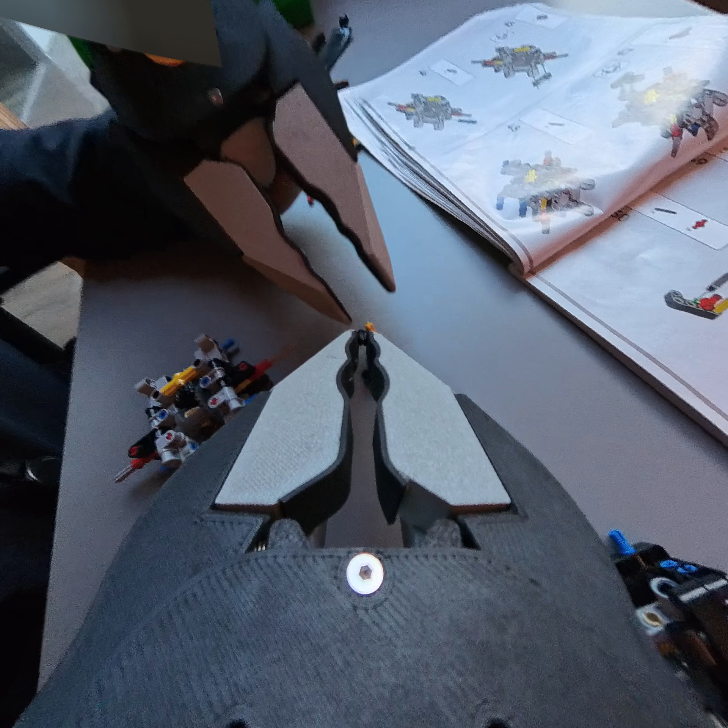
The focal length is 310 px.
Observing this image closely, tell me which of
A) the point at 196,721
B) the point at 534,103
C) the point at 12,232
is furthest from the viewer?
the point at 12,232

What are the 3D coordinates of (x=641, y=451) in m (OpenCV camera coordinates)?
(0.131, 0.041, 0.144)

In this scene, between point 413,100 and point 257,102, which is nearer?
point 257,102

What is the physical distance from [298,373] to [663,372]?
0.175 meters

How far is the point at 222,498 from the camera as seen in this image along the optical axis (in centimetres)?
6.5

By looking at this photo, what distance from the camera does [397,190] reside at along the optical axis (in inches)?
9.62

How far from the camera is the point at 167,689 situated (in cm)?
3.9

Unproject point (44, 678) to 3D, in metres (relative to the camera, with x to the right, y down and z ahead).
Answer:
(-0.173, 0.171, 0.166)

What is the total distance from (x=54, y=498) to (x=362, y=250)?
0.303 meters

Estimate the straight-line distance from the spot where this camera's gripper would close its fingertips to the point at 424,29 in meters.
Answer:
0.387

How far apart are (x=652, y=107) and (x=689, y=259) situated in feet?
0.335

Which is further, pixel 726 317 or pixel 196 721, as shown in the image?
pixel 726 317

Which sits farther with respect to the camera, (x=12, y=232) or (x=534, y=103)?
(x=12, y=232)

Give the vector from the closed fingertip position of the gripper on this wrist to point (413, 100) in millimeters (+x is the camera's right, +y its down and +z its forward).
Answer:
(45, -223, 122)

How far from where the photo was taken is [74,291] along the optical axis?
4.679ft

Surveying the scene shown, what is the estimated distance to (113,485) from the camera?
201mm

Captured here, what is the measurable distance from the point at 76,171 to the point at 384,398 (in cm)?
32.2

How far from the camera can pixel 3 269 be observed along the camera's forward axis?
0.338 m

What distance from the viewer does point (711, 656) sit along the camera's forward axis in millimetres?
85

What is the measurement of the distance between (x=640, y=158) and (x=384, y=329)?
0.177 meters

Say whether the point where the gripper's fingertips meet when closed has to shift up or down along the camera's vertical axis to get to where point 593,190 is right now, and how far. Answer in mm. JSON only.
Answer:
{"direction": "up", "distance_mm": 89}

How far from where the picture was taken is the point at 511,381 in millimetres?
169

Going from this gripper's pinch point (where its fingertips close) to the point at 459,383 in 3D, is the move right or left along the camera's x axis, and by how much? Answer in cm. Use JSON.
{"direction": "right", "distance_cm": 5.5}

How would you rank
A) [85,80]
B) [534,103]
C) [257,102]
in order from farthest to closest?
[85,80] > [534,103] > [257,102]

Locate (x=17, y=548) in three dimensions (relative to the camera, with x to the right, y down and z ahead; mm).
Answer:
(-245, 130, 216)

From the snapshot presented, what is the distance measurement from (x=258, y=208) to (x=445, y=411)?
12.8 cm

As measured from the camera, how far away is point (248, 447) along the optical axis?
77mm
